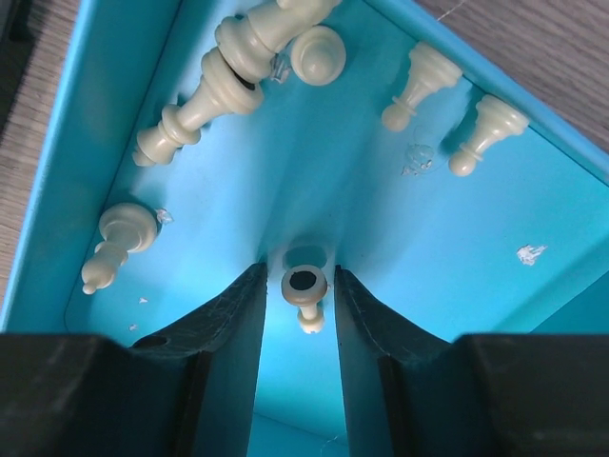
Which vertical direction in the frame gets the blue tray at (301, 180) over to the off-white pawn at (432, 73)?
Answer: up
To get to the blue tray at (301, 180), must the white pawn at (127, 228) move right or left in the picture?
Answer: right
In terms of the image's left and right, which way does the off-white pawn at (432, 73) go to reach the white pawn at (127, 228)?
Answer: left
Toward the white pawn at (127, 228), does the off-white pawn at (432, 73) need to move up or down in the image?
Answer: down
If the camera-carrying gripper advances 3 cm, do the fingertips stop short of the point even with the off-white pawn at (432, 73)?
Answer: no
